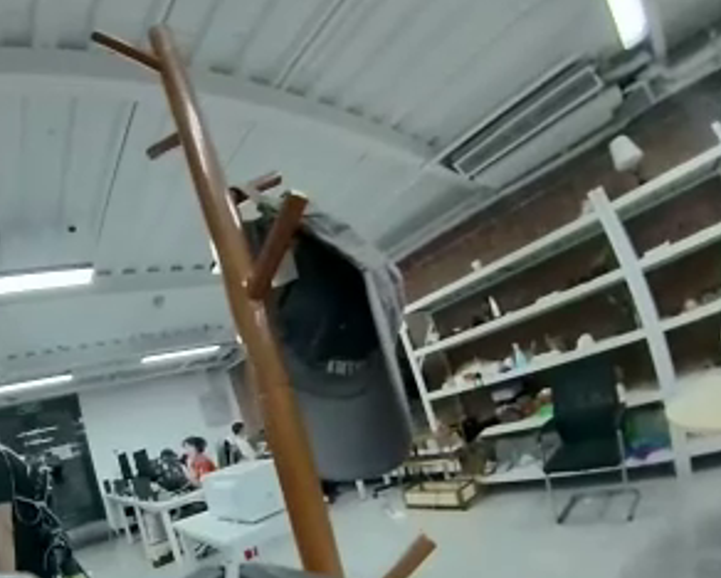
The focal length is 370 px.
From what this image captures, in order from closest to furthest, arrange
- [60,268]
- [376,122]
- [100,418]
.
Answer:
[60,268] < [376,122] < [100,418]

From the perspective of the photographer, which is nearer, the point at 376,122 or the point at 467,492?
the point at 376,122

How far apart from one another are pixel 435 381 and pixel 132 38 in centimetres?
365.1

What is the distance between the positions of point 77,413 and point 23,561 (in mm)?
3468

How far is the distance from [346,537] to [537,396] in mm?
2026

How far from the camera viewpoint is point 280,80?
194.2 cm

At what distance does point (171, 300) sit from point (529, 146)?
3.60 m

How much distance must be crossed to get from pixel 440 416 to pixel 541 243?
188.8cm

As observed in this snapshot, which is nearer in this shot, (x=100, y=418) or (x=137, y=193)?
(x=137, y=193)

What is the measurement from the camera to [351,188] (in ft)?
10.82

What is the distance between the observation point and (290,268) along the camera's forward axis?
0.35 metres

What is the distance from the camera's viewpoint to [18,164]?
1.42 meters

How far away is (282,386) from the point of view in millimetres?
277

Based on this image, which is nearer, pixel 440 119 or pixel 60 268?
pixel 60 268

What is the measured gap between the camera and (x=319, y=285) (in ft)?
1.14

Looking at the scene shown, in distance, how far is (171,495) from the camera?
263.7 centimetres

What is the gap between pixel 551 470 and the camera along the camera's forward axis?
2169mm

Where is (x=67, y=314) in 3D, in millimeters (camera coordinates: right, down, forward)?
(-2787, 137, 2877)

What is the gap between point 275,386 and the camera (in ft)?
0.90

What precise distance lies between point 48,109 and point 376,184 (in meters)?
2.54

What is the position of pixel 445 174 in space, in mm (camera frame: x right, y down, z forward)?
(723, -952, 3279)

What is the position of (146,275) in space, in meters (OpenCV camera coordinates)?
(-1.863, -0.188, 2.979)

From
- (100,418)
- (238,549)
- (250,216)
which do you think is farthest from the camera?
(100,418)
